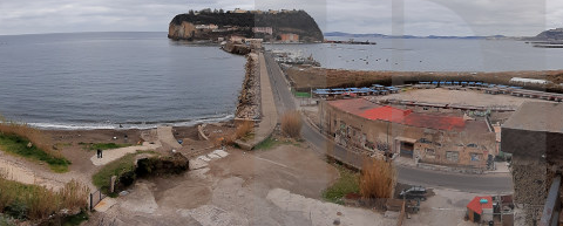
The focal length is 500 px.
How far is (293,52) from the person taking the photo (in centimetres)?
7681

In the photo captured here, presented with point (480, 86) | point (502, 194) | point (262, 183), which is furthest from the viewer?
point (480, 86)

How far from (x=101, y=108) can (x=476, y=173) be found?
4413cm

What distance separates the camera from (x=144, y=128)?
4447cm

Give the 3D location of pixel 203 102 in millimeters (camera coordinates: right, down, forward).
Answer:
(-8242, -1404, 62780)

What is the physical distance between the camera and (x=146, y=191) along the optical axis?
78.7 feet

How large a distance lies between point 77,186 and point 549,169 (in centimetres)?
2186

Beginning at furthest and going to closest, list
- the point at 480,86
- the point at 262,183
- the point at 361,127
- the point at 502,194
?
the point at 480,86
the point at 361,127
the point at 262,183
the point at 502,194

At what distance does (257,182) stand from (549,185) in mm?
21858

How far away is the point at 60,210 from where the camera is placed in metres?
20.9

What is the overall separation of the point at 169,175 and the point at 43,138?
11.8 meters

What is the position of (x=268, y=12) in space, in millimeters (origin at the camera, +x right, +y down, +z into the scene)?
(-277, -3206, 16285)

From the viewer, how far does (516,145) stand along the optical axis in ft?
9.48

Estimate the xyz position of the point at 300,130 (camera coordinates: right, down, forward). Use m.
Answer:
(1.67, 1.17, 35.82)

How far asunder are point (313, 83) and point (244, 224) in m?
29.0

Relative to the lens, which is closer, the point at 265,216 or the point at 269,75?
the point at 265,216

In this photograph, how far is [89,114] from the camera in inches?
2155

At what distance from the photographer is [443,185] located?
74.3 feet

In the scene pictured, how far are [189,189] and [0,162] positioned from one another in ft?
34.6

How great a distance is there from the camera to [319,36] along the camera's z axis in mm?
20010

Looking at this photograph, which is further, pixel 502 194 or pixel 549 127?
pixel 502 194

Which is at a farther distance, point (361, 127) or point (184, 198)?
point (361, 127)

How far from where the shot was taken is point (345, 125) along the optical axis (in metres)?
32.1
